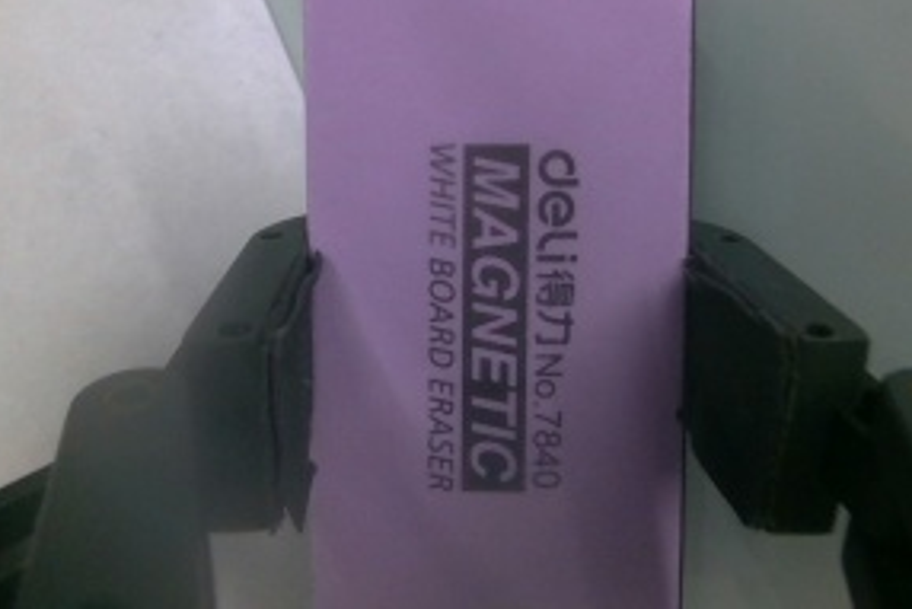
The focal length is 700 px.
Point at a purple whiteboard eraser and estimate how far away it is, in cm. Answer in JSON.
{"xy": [499, 7], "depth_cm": 8.3}
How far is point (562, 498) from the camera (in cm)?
8.7
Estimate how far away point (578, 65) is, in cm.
8.3
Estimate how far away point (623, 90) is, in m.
0.084
